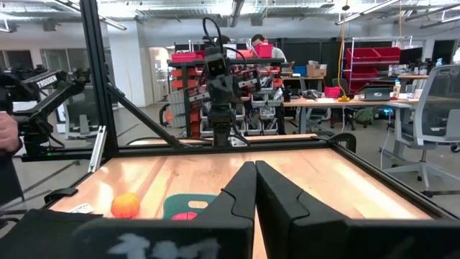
Question: How far ahead of the fingertips is the round orange toy fruit @ <125, 208>, measured along the gripper's pointing direction, in centimeters?
Answer: Something like 24.8 cm.

Question: Is the target, the round orange toy fruit @ <125, 208>, left or right of where the fingers are?
Answer: Left.

Question: Determine, in the wrist camera frame, whether the TCP must shift up or down to point straight at the round orange toy fruit @ <125, 208>.
Answer: Camera frame says down.

